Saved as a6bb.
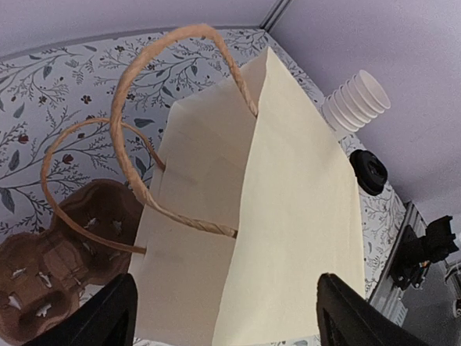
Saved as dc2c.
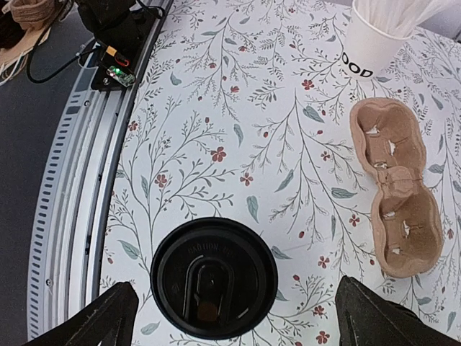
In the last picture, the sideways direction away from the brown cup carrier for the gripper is left.
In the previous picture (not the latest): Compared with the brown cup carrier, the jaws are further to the right in the image.
